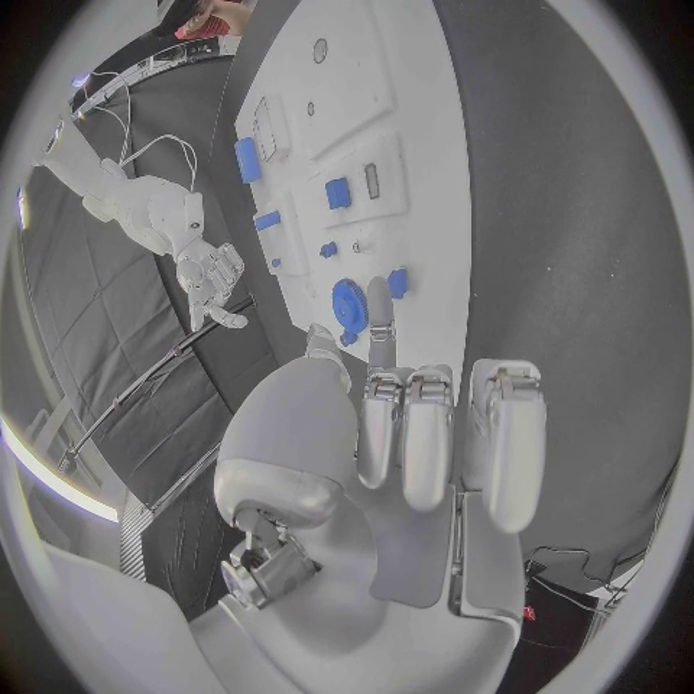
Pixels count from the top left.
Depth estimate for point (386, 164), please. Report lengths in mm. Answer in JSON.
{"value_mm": 131}
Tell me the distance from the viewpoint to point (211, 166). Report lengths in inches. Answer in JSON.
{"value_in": 20.1}
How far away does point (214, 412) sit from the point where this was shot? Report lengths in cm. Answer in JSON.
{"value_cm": 104.6}
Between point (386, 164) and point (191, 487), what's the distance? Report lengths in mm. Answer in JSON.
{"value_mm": 1288}
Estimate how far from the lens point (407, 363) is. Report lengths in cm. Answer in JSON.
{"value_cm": 22.5}
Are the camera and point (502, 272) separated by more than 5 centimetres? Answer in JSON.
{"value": true}
